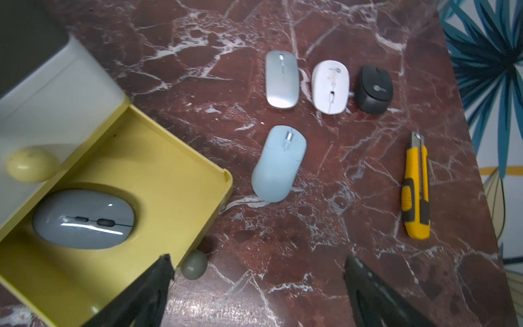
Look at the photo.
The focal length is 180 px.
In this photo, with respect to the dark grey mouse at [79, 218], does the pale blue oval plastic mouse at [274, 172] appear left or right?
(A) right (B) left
A
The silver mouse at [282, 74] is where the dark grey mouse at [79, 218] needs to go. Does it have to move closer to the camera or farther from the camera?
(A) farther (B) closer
A
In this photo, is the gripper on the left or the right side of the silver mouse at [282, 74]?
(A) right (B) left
B
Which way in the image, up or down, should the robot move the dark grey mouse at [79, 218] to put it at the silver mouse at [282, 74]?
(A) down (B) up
B
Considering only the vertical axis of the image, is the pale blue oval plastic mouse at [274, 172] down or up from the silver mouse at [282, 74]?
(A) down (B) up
A
